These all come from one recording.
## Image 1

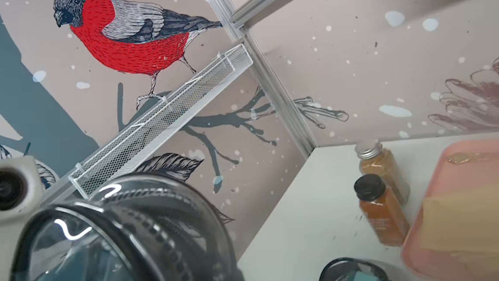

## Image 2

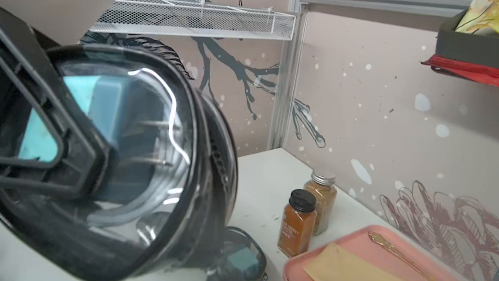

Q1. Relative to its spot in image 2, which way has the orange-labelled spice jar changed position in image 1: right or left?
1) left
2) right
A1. 2

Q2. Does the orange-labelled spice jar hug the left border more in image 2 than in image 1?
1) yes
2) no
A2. 1

